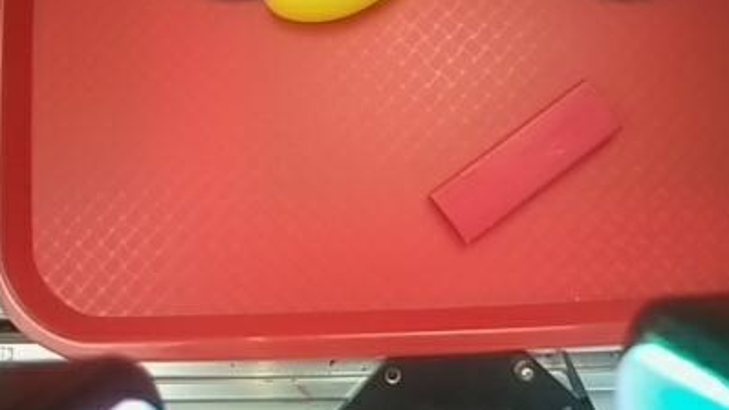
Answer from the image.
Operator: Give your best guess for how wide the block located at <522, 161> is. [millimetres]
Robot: About 28 mm
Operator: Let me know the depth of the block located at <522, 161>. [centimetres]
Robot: About 28.0 cm
